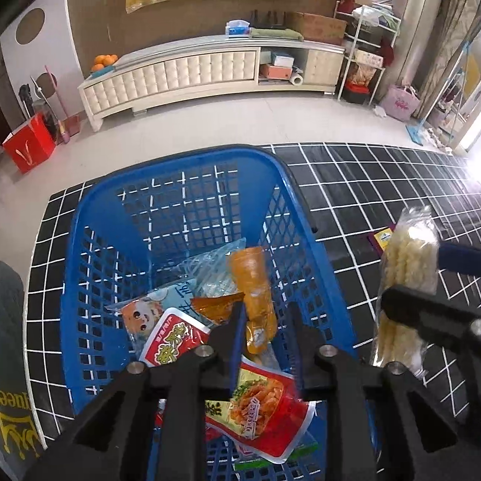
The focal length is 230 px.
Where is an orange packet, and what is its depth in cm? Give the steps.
Position in the image: (256, 292)
Edge pixels: (244, 248), (265, 351)
Size in pixels = √((265 - 244)² + (351 - 248)²) = 105 px
Actual size ≈ 8.9 cm
Distance from the camera = focal length · actual size / size in pixels = 230 · 8.9 / 105 = 19.5 cm
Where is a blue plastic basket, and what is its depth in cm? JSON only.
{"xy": [172, 174], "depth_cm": 16.7}
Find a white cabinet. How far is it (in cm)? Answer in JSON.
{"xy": [202, 78], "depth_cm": 102.5}
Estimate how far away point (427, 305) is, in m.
0.073
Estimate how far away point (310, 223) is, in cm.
14.3
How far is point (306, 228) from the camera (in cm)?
14.0
